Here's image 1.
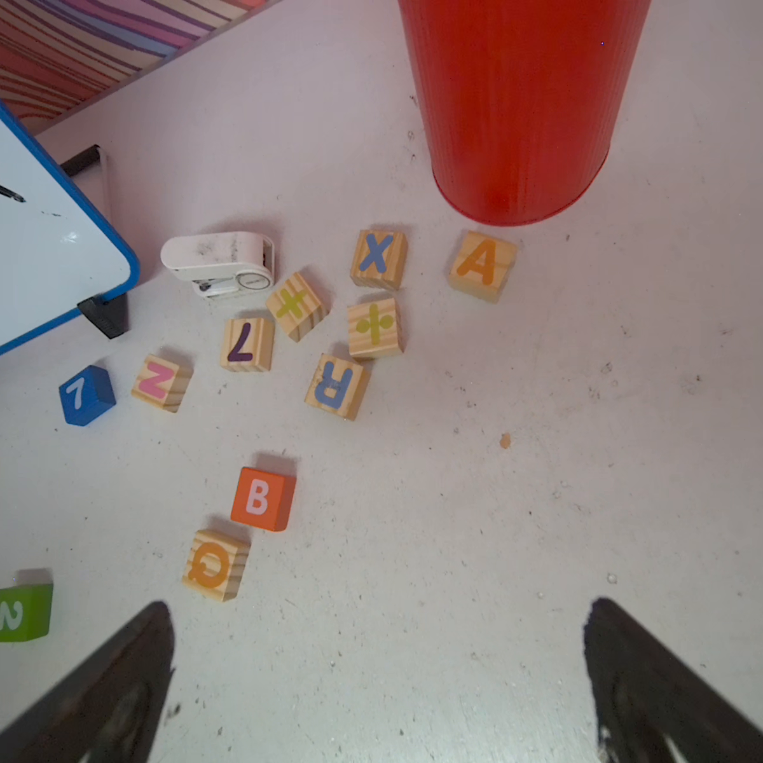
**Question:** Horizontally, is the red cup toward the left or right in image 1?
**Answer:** right

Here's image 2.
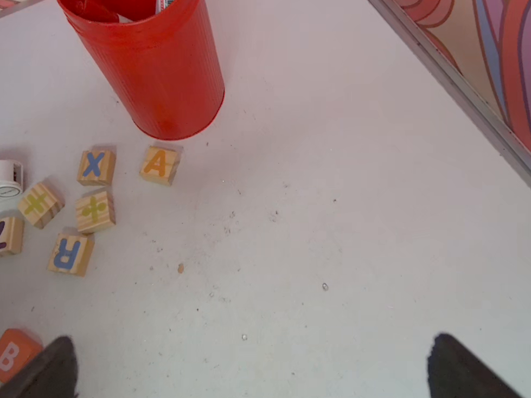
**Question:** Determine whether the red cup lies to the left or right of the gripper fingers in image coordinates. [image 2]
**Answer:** left

